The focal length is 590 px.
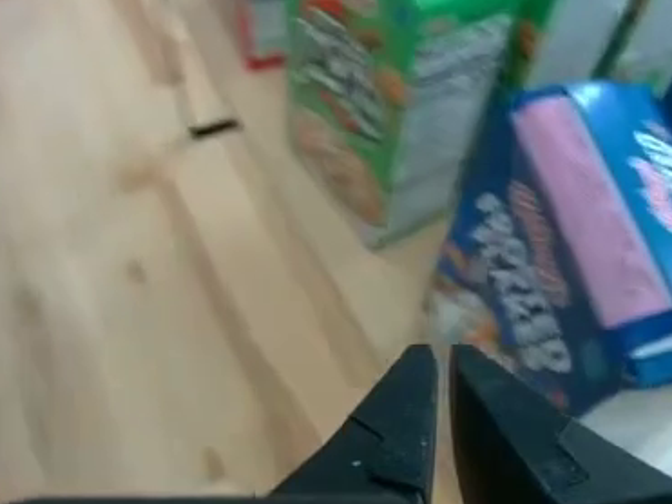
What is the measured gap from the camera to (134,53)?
530mm

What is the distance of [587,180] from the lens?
11.3 cm

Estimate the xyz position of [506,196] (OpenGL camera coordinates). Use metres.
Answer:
(0.040, 0.013, -0.137)

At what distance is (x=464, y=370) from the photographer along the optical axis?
0.090 metres

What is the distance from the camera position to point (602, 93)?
12.6cm

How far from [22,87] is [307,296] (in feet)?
0.971

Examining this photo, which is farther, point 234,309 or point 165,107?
point 165,107

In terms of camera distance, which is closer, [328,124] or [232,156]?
[328,124]

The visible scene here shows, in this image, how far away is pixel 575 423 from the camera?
0.071m

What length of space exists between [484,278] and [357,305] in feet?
0.286

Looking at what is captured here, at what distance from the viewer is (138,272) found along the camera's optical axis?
41.3 cm

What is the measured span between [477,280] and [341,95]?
8.8 cm

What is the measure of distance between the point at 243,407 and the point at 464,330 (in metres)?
0.219

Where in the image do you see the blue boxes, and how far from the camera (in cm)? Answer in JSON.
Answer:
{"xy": [638, 225], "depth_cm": 10.5}

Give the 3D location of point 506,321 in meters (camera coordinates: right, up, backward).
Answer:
(0.044, -0.018, -0.147)

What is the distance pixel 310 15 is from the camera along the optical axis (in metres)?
0.208

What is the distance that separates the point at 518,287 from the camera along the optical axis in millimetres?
137

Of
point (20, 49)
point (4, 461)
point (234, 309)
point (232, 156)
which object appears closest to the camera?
point (4, 461)
